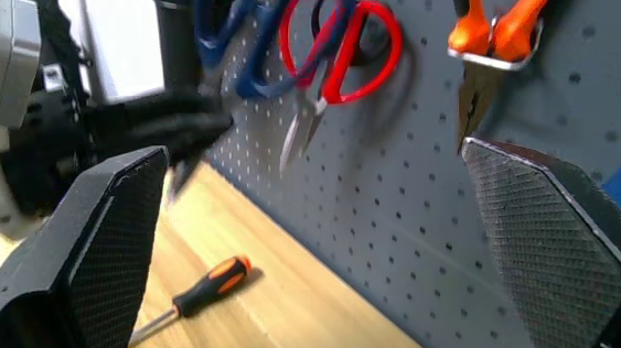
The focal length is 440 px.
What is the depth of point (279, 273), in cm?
45.2
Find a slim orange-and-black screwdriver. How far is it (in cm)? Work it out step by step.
Location: (201, 291)
Opposite edges: (136, 344), (249, 261)
Size in pixels = √((249 − 136)² + (344 − 261)²) = 140 px
Real size ≈ 12.8 cm
Distance from the camera = focal length × real size ÷ size in pixels = 440 × 12.8 ÷ 140 = 40.2 cm
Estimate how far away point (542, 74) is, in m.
0.244
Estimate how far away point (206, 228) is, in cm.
52.2
